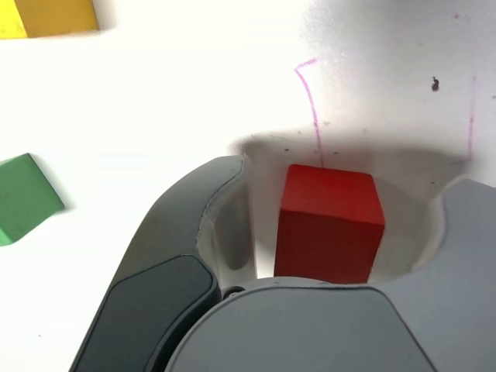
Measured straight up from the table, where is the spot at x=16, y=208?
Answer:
~2.5 cm
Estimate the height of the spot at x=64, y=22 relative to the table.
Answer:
~1.9 cm
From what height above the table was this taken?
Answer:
~13.5 cm
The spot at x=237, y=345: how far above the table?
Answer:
~10.5 cm
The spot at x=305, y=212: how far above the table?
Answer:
~3.8 cm
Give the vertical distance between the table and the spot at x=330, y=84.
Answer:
~0.0 cm
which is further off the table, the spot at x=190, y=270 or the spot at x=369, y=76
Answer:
the spot at x=190, y=270
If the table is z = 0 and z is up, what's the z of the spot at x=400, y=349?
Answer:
~10.2 cm
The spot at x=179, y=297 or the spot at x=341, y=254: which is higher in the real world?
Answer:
the spot at x=179, y=297
